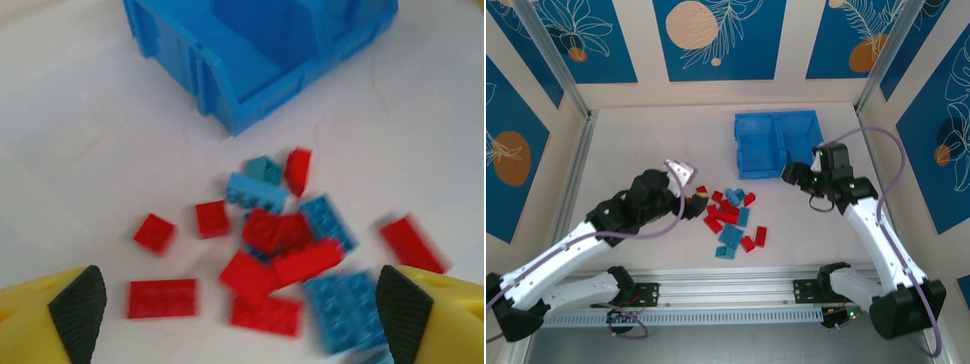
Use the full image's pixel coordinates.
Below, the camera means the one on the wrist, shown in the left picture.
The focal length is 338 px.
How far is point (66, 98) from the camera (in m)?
0.444
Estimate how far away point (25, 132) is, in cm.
41.6
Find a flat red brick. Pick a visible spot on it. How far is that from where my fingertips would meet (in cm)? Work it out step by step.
Where the fingertips would meet: at (240, 283), depth ≈ 9.4 cm
Flat red brick: at (162, 298), depth ≈ 30.0 cm
Forward = object depth − fingertip depth = 30.0 − 9.4 = 20.6 cm
Right of the fingertips ≈ -6.6 cm
Down from the fingertips ≈ 9.1 cm
Total distance = √(forward² + right² + down²) = √(20.6² + (-6.6)² + 9.1²) = 23.5 cm
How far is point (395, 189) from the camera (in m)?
0.389
